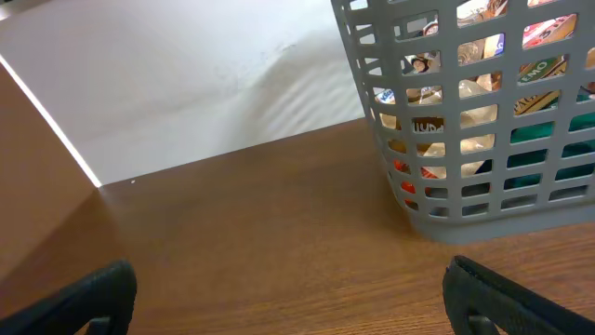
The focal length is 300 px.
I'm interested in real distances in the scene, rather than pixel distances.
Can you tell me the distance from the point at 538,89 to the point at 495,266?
0.155 m

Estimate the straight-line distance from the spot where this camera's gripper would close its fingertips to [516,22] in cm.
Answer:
18.3

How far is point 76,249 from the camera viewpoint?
491mm

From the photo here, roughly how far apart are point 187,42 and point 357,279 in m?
0.503

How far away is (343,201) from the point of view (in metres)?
0.401

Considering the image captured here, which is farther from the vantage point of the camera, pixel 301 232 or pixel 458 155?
pixel 301 232

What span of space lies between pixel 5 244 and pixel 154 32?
1.465 feet

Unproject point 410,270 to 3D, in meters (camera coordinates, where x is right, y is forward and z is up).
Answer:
(0.105, 0.283, -0.096)

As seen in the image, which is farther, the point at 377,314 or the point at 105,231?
the point at 105,231

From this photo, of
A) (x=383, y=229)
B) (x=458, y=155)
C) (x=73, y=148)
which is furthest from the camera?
(x=73, y=148)

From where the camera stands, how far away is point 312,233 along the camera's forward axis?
0.365 m

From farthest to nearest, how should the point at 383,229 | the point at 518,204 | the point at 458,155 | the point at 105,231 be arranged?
the point at 105,231 > the point at 383,229 > the point at 518,204 > the point at 458,155

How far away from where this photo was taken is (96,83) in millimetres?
599

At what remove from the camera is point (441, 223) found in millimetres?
281

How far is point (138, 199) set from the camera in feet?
1.931

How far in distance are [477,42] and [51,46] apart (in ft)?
2.337

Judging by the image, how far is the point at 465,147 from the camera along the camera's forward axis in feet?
0.739

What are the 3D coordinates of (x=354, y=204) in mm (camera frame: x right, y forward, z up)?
(71, 390, -46)

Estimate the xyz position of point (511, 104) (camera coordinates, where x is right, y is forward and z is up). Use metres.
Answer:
(0.139, 0.196, 0.042)

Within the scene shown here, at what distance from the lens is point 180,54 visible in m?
0.564

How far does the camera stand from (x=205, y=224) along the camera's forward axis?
0.444 m

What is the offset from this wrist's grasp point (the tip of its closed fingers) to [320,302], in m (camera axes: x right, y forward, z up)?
(0.021, 0.186, -0.092)

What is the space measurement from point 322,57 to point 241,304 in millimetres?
438

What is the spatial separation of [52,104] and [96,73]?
13.5 cm

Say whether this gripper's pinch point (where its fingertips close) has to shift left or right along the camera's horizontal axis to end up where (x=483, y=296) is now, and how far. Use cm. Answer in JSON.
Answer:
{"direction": "right", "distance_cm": 4.8}

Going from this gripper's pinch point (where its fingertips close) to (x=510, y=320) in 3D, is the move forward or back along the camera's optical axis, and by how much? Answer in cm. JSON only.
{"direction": "back", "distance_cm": 2.7}

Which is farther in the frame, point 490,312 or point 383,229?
point 383,229
